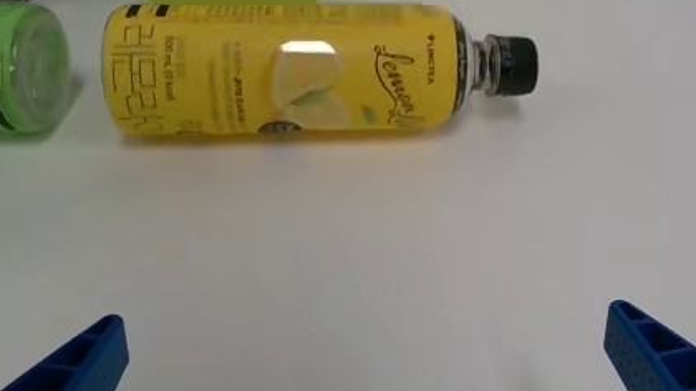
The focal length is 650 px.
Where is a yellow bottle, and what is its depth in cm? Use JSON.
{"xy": [149, 68], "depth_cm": 28.8}
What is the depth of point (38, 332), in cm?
22.9
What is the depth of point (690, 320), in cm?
24.1
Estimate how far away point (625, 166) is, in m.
0.320
